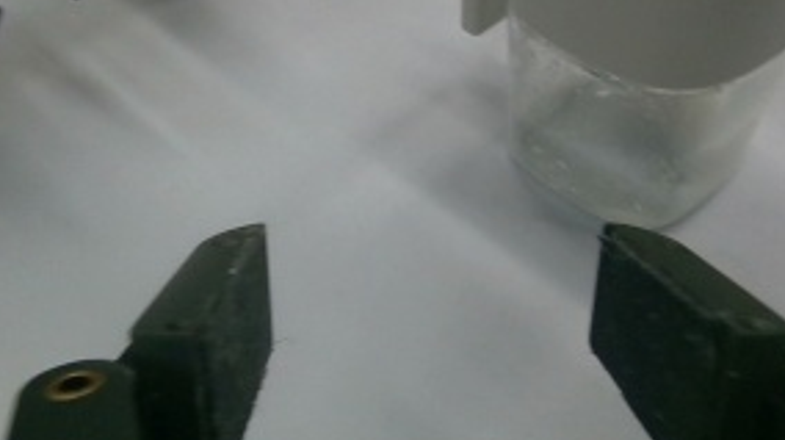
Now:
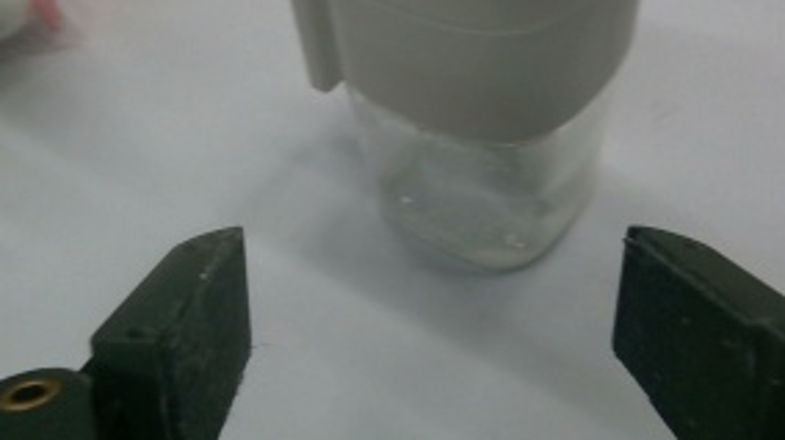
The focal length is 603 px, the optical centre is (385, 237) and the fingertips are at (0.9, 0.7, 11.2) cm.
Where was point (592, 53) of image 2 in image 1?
out of view
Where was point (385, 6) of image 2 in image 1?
out of view
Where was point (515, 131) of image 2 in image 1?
[683, 78]
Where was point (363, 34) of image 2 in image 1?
out of view
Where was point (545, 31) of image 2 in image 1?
out of view
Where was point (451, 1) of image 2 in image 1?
out of view
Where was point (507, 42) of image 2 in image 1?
out of view
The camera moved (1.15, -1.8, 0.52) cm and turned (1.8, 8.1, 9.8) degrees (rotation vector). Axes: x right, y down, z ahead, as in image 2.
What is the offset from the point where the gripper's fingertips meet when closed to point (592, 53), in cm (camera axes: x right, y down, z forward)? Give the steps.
Match in image 1: out of view, so can't triangulate
Depth by eye ≈ 14.2 cm
Right of the camera = (x − centre x) × depth ÷ focal length = (592 − 385) × 14.2 ÷ 603 = 4.9 cm
Down from the camera = (y − centre y) × depth ÷ focal length = (53 − 237) × 14.2 ÷ 603 = -4.3 cm
Offset = (right, down, depth) − fingertips = (4.9, -4.3, 14.2) − (0.9, 0.7, 11.2) = (4.0, -5.0, 3.0) cm
If I closed now, would that point be between the fingertips? no
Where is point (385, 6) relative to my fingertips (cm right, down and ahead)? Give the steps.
Match in image 1: out of view, so can't triangulate
Depth by eye ≈ 13.7 cm
Right of the camera = (x − centre x) × depth ÷ focal length = (385 − 385) × 13.7 ÷ 603 = 0.0 cm
Down from the camera = (y − centre y) × depth ÷ focal length = (6 − 237) × 13.7 ÷ 603 = -5.2 cm
Offset = (right, down, depth) − fingertips = (0.0, -5.2, 13.7) − (0.9, 0.7, 11.2) = (-0.9, -5.9, 2.5) cm
If I closed now, would that point be between the fingertips? no
